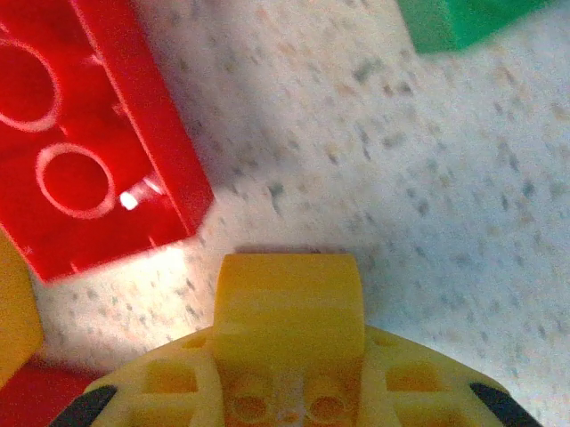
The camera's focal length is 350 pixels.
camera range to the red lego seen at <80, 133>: 0.06 m
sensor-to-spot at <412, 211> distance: 0.08 m
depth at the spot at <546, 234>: 0.09 m
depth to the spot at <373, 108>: 0.07 m
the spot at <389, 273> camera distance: 0.09 m
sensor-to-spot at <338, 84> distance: 0.07 m
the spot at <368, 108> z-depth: 0.07 m
